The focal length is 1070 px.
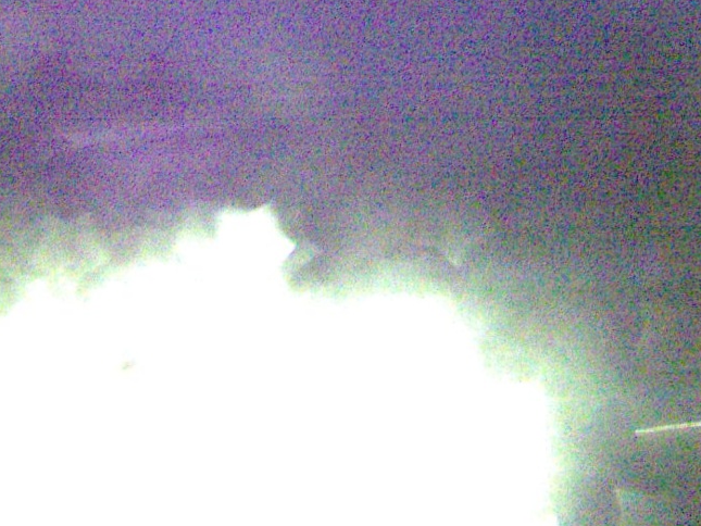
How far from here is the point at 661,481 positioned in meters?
4.73

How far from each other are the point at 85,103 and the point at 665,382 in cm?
726

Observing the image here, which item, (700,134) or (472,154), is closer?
(472,154)

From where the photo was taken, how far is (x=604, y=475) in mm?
4548

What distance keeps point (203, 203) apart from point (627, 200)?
7.05m

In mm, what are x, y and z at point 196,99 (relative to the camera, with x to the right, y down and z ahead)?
(-1564, -1589, 10664)

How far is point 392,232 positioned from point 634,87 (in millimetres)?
5097

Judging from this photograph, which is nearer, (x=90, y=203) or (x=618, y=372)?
(x=618, y=372)

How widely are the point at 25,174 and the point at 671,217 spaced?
9.66 m

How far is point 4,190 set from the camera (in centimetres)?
958

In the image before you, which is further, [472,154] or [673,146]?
[673,146]

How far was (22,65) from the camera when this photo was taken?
9.94m

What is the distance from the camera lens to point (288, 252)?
11706 millimetres

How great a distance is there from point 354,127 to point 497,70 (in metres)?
3.77

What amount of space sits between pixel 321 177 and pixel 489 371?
8.29 metres

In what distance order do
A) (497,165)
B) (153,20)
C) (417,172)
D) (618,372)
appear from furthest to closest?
(497,165), (417,172), (153,20), (618,372)

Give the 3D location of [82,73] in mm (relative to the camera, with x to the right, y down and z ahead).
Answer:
(-2632, -1792, 10192)

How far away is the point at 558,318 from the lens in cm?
642

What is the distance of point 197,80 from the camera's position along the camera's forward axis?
10682mm

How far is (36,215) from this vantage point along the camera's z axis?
8846mm

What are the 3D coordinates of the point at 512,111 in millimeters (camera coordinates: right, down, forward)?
(2327, -2160, 16265)

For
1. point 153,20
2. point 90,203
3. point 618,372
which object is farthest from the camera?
point 153,20

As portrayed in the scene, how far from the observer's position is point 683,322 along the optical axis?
17.8 feet
